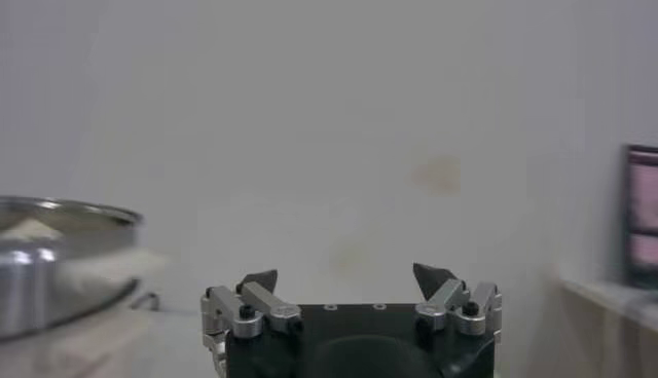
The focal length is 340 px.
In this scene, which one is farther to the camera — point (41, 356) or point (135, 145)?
point (135, 145)

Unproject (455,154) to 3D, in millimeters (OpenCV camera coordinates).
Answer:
(232, -76, 631)

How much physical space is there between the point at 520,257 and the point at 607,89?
1.145 ft

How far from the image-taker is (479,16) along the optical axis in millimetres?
625

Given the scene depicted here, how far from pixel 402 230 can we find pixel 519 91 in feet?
1.107

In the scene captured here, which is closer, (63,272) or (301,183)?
(63,272)

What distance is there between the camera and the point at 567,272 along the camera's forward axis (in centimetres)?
63.1

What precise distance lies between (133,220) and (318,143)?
0.344 m

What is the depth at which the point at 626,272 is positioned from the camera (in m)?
0.604

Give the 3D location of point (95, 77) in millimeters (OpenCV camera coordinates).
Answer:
(-463, -230, 656)

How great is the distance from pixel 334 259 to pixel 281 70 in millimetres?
371

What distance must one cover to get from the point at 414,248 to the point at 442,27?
41.6cm

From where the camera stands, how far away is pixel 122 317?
321mm

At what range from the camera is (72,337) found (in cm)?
27.0

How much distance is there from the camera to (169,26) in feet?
2.128

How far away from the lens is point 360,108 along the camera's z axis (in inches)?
24.95

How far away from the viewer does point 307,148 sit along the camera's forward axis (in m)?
0.638

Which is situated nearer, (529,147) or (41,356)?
(41,356)

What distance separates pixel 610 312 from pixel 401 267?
31.6 cm

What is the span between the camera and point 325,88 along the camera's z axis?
2.086 feet

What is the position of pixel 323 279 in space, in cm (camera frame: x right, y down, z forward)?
(-1.6, 16.0, 64.2)
